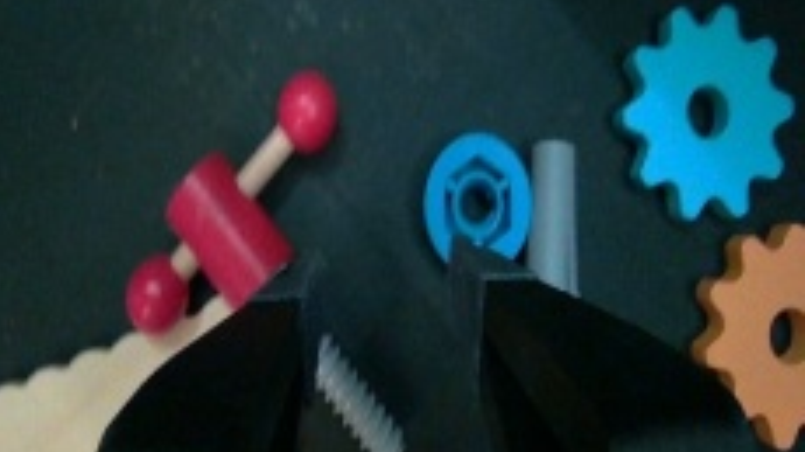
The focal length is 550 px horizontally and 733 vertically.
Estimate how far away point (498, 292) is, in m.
0.110
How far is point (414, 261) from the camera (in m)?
0.193
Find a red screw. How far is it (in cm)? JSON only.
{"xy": [232, 215], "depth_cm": 18.0}
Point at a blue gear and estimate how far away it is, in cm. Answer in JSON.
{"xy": [712, 99], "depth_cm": 18.7}
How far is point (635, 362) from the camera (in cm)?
8.2
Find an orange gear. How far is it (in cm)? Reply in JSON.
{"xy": [761, 338], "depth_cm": 17.7}
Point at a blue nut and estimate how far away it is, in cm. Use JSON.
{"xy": [470, 194], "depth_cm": 18.9}
